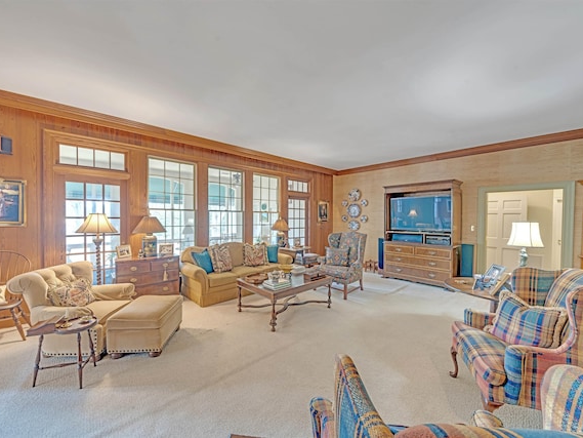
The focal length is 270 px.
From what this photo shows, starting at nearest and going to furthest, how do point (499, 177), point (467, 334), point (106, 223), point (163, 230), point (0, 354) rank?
point (467, 334), point (0, 354), point (106, 223), point (163, 230), point (499, 177)

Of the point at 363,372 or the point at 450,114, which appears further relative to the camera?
the point at 450,114

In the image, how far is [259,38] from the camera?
2.09 meters

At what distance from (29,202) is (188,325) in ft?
8.45

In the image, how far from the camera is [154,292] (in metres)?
4.02

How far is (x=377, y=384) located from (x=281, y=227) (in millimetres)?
4034

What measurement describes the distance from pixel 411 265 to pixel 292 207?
3.16m

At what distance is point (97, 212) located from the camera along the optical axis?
153 inches

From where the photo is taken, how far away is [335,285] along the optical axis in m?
5.30

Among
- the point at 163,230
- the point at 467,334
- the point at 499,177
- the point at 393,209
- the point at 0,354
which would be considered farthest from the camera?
the point at 393,209

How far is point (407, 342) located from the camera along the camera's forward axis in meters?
2.99

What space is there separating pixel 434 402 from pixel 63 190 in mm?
4895

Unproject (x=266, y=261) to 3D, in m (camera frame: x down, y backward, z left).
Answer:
(0.80, -5.09, 0.48)

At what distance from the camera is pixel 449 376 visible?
2349mm

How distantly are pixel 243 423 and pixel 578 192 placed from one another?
229 inches

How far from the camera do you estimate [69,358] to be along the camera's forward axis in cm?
248

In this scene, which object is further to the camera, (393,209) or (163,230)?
(393,209)

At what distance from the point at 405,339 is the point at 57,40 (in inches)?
170

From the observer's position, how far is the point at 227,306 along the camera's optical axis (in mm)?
4046

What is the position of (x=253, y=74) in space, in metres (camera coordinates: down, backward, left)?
(-1.42, -2.60, 0.38)

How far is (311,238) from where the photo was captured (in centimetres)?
745

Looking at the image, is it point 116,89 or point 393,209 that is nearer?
point 116,89

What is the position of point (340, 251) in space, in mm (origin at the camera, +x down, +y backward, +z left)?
(633, -5173, -939)
